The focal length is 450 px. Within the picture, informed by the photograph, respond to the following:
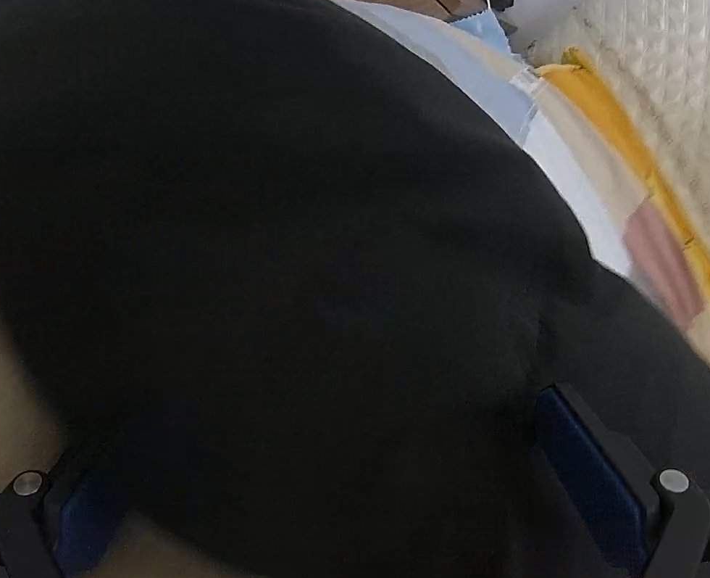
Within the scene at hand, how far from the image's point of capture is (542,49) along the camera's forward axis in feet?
2.38

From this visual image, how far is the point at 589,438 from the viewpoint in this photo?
83 millimetres

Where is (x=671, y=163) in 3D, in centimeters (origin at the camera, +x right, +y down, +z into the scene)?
(62.2, -23.3, 68.5)

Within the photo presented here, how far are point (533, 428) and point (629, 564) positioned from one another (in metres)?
0.05

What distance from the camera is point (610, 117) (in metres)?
0.55

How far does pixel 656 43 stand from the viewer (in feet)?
2.00

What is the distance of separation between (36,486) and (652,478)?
11.7 centimetres

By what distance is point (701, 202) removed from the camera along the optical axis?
0.68 meters

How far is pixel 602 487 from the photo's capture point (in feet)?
0.25

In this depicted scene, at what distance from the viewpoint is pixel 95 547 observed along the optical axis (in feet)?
0.22

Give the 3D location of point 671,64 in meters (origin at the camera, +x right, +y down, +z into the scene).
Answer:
(0.609, -0.413, 0.609)

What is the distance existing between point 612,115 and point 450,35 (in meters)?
0.34

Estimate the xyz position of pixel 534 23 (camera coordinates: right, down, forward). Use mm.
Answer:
(407, -588, 813)

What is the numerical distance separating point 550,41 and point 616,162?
0.41 m

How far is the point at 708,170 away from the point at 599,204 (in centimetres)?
51.0

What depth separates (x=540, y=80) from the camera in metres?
0.48

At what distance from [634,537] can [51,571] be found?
0.10 metres

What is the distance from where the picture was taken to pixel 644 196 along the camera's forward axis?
468mm
